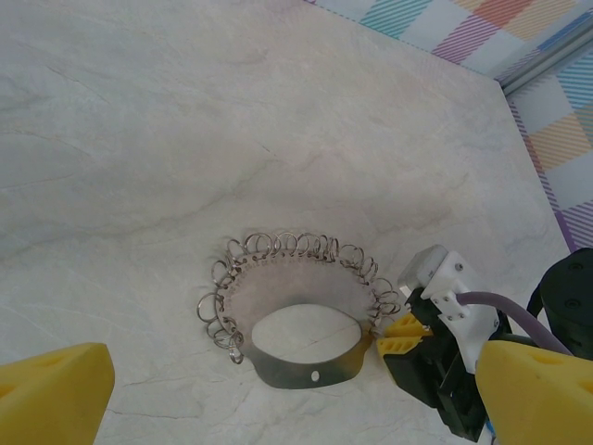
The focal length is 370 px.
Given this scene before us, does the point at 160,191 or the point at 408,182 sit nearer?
the point at 160,191

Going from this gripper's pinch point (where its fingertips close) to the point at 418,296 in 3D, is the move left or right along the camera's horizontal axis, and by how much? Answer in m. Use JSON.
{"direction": "right", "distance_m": 0.086}

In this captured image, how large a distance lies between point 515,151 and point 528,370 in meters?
0.728

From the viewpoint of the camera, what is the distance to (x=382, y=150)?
0.470 metres

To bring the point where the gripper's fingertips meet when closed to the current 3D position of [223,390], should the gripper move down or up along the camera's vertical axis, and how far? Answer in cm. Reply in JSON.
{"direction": "down", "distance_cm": 8.8}

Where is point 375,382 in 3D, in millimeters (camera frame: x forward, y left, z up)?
(336, -78, -147)

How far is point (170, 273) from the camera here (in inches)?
10.97

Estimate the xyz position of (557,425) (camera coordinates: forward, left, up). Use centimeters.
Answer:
(6.8, -5.0, -3.8)

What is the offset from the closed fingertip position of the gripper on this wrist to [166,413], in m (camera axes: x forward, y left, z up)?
(0.151, 0.085, -0.092)

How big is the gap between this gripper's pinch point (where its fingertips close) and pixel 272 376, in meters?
0.215

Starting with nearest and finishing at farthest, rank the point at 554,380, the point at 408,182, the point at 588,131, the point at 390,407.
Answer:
the point at 554,380
the point at 390,407
the point at 408,182
the point at 588,131

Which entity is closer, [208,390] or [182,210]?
[208,390]

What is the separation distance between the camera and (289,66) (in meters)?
0.439

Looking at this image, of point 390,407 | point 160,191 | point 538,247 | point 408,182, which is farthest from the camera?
point 538,247

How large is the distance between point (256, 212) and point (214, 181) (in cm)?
4.7

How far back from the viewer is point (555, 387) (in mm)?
67

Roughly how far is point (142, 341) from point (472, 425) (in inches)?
9.46

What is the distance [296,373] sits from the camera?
0.983 feet

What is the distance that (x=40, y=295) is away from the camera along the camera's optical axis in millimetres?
232

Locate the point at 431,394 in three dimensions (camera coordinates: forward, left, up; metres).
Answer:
(0.287, -0.111, -0.136)

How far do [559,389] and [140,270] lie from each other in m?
0.258

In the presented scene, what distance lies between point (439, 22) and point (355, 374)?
1.921 feet

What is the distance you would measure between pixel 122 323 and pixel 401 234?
12.23 inches

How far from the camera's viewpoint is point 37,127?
0.268 m

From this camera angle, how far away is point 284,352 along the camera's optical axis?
0.302 m

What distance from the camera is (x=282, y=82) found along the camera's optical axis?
0.421 metres

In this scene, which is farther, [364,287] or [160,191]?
[364,287]
